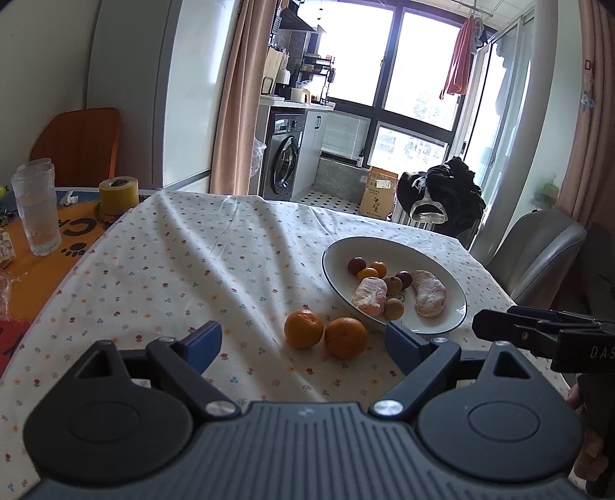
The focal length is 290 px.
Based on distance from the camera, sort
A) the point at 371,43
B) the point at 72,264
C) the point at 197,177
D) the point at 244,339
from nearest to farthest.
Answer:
1. the point at 244,339
2. the point at 72,264
3. the point at 197,177
4. the point at 371,43

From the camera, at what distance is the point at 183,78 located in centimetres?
80.9

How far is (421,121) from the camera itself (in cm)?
244.6

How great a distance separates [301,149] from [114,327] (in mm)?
2215

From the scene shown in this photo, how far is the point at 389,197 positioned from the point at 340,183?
62.6 cm

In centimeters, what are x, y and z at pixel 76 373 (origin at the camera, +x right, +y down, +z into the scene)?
(-6.9, 3.6, 6.1)

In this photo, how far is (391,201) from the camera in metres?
2.491

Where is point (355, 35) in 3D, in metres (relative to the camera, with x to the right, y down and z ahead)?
(0.530, -2.272, 2.273)

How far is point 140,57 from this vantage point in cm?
71.8

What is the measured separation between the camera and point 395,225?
24.47 inches

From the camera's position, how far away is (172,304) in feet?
0.960

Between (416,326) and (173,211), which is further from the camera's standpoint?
(173,211)

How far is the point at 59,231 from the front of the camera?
329 mm

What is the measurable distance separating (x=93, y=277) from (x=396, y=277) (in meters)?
0.400

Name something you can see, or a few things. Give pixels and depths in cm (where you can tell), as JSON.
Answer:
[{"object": "flowered tablecloth", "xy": [185, 269], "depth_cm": 34.8}, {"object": "white plate", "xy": [334, 287]}]

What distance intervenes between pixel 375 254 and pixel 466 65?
2.095 metres

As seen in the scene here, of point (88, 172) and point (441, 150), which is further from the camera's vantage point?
point (441, 150)

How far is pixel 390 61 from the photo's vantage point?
7.413 feet
